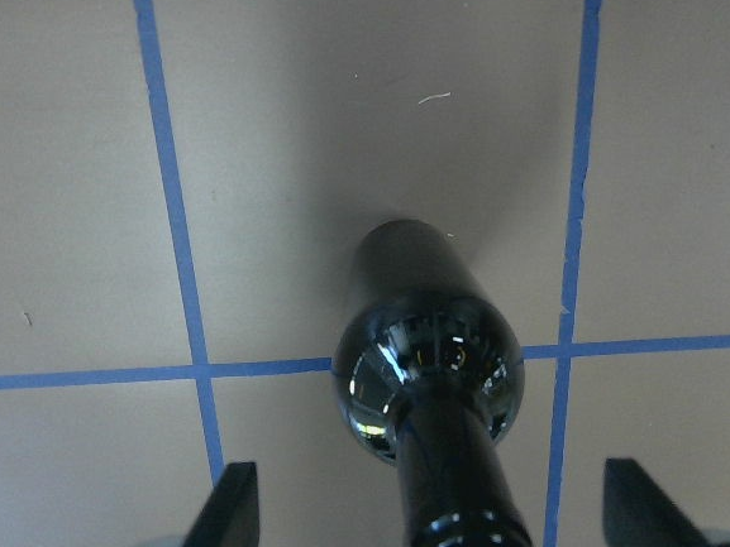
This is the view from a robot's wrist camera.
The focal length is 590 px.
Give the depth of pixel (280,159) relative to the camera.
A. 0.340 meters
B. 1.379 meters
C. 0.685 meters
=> A
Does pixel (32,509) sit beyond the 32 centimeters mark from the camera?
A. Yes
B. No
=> A
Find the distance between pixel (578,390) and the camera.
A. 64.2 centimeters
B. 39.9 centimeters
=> B
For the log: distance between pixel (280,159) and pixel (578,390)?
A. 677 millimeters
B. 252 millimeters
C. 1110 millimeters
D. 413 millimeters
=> B
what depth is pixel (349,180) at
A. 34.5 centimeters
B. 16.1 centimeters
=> A
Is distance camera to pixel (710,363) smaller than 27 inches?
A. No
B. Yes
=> B
